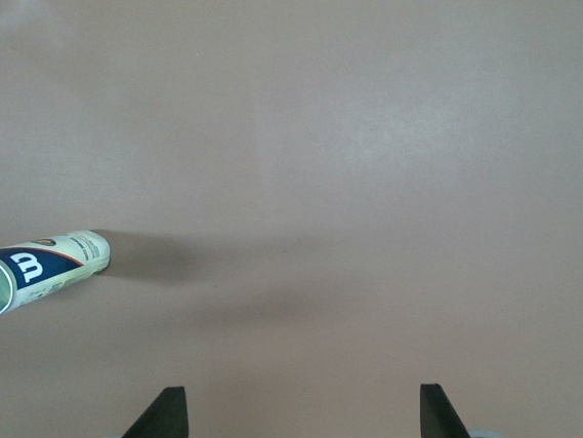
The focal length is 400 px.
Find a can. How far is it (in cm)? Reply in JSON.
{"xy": [39, 267], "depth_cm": 48.2}
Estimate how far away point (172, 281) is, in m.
0.650
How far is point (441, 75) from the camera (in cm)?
59.1
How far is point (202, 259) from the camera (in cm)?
64.3
